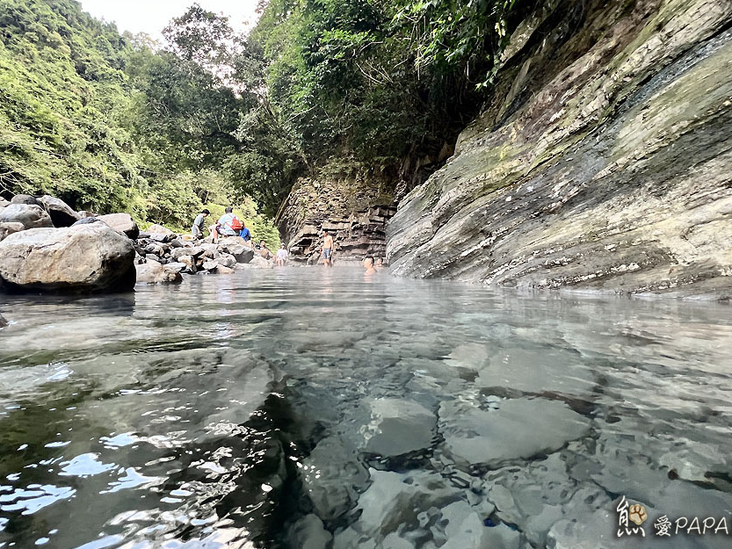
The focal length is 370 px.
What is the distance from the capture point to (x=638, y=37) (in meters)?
4.23

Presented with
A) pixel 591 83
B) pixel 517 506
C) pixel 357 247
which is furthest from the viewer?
pixel 357 247

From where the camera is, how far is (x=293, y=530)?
634 mm

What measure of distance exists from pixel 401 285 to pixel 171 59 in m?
20.5

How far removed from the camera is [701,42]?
11.5 feet

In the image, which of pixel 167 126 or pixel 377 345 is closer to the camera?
pixel 377 345

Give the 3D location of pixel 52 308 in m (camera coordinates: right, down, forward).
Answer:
(-2.45, 0.27, 2.80)

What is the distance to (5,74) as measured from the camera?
12.8 metres

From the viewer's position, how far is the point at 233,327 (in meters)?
2.20

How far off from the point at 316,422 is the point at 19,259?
4363 mm

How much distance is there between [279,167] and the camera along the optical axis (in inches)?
679

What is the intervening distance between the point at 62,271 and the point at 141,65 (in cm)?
2552

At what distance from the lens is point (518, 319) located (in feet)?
7.96

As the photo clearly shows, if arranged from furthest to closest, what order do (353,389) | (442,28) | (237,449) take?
(442,28) > (353,389) > (237,449)

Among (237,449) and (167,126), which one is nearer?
(237,449)

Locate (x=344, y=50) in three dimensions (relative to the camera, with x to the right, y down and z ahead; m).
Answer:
(-0.51, -5.32, 8.68)

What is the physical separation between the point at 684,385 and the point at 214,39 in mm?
24246

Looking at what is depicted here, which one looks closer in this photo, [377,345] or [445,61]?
[377,345]

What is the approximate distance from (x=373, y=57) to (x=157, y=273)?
7.69 metres

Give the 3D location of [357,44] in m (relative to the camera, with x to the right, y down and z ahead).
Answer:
(-0.21, -5.27, 8.39)

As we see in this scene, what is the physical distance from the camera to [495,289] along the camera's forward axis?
447 cm

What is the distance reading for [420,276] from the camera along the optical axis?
21.8 ft

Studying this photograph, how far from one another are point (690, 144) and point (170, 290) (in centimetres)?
562
